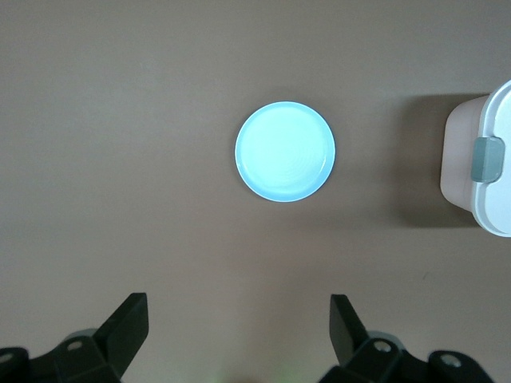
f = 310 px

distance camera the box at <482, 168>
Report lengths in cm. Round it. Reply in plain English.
The box at <482, 168> lies at roughly 44 cm from the camera.
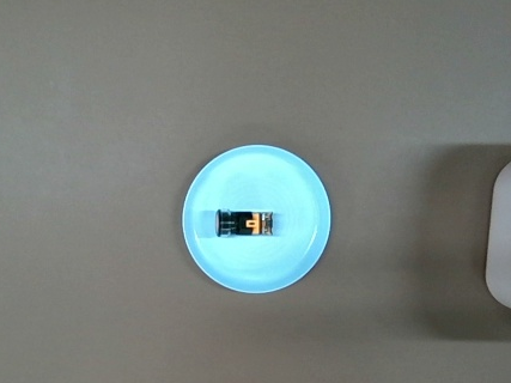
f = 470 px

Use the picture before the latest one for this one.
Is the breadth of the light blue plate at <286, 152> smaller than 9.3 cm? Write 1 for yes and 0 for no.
0
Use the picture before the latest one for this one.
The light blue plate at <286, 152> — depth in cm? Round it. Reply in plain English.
The light blue plate at <286, 152> lies at roughly 59 cm from the camera.
